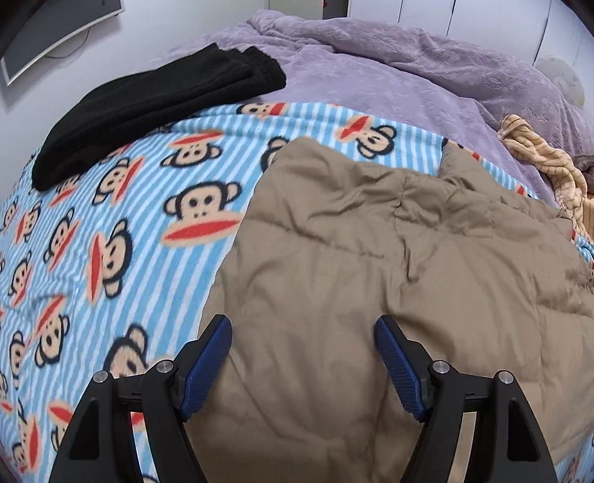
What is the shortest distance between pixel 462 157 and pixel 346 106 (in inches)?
7.71

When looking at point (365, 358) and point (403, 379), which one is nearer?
point (403, 379)

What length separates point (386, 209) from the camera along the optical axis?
0.521ft

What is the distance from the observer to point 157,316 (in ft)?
0.51

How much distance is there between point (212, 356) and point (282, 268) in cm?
5.9

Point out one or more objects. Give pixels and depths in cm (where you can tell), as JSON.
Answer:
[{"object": "purple bedcover", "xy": [378, 65], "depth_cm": 47.8}, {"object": "monitor", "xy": [58, 26]}, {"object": "folded black garment", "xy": [151, 104], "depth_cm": 26.1}, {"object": "tan padded jacket", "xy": [378, 242], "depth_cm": 14.0}, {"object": "blue striped monkey-print blanket", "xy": [104, 230], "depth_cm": 19.2}]

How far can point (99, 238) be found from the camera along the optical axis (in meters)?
0.19

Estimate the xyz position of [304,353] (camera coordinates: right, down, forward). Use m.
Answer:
(0.003, 0.052, 0.104)

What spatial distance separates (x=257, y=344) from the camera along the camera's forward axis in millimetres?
109

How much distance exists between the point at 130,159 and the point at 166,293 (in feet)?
0.67

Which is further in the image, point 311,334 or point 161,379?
point 311,334

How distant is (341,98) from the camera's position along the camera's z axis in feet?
1.10

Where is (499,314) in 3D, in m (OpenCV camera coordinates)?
(0.126, 0.044, 0.105)

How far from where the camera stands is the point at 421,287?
0.391 feet

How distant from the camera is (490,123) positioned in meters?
0.40

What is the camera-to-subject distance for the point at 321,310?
4.50 inches

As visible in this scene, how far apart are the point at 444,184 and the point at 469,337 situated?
124 millimetres

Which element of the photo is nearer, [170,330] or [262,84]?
[170,330]
